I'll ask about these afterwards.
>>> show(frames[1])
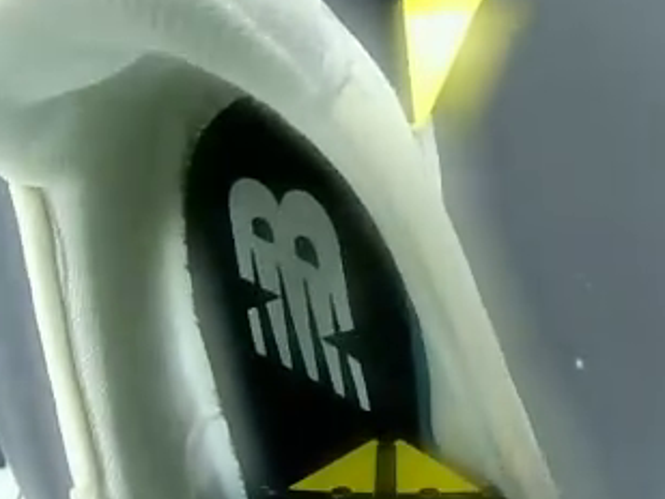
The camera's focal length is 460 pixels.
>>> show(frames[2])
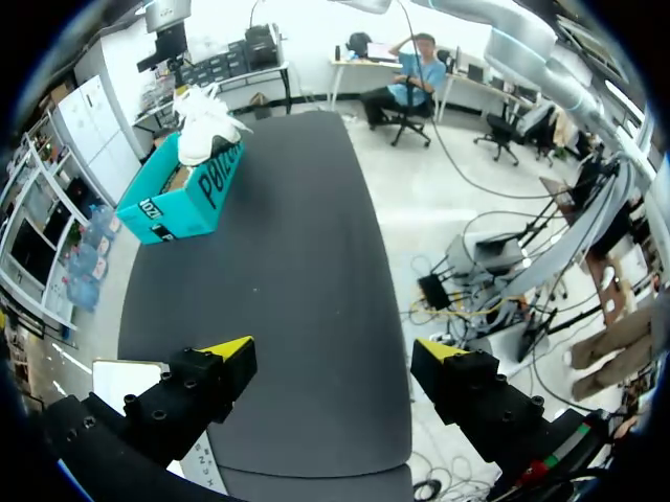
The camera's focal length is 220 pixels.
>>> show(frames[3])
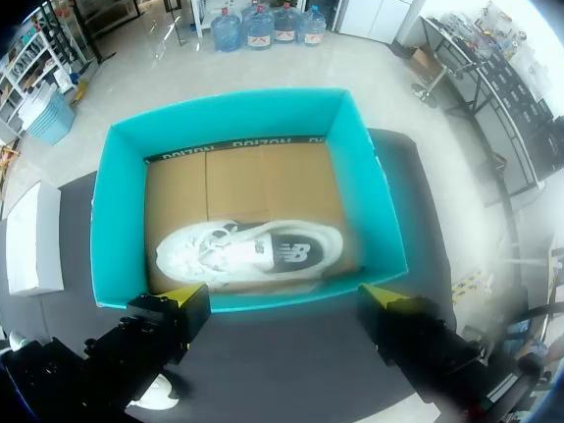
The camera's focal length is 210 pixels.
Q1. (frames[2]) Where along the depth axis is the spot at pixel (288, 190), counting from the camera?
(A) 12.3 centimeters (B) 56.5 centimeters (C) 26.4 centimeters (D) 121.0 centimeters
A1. (B) 56.5 centimeters

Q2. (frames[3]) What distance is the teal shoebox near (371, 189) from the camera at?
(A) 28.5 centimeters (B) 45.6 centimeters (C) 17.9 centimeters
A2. (A) 28.5 centimeters

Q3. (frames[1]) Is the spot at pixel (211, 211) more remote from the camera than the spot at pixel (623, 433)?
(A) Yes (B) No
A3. (B) No

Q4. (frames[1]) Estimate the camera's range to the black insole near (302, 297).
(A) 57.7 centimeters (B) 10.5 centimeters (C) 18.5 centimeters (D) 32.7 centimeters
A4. (B) 10.5 centimeters

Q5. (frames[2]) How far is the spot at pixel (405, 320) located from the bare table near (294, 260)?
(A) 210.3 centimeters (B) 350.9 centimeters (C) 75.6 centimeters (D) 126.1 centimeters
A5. (C) 75.6 centimeters

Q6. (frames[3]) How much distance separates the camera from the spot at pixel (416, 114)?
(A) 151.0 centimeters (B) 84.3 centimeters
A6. (A) 151.0 centimeters

